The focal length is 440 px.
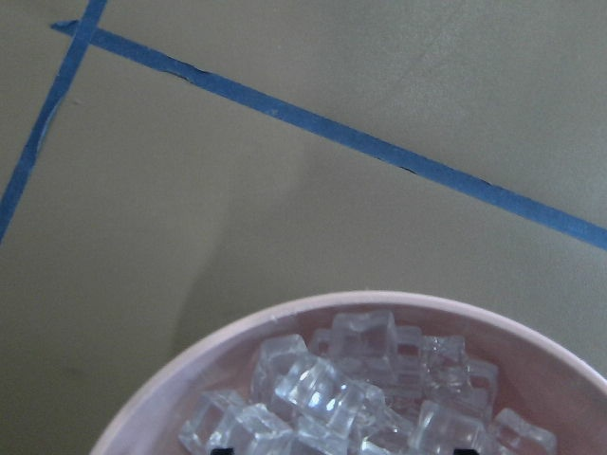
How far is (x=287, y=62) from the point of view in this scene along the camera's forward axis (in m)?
0.234

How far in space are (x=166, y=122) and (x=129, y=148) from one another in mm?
24

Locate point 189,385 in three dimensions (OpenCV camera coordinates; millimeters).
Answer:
(-46, 63, 175)

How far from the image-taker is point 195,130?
0.235 m

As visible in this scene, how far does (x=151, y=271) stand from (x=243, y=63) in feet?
0.399

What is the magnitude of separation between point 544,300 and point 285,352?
0.450 ft

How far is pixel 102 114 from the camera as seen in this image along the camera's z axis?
0.238m

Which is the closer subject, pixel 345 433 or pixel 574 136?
pixel 345 433

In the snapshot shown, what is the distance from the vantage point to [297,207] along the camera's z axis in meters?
0.231

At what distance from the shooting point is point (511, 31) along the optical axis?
0.230m

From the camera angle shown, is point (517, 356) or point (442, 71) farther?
point (442, 71)

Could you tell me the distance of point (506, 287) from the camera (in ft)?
0.738

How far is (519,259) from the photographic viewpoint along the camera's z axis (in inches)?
8.87

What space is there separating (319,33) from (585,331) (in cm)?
20.7

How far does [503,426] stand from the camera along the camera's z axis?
18.4 centimetres

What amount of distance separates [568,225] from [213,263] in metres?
0.185

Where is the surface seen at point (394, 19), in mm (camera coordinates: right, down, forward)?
(47, -110, 232)

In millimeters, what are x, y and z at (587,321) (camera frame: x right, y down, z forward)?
(144, 49, 223)

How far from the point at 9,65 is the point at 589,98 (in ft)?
1.022

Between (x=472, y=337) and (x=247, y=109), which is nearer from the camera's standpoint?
(x=472, y=337)

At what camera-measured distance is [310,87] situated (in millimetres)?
233
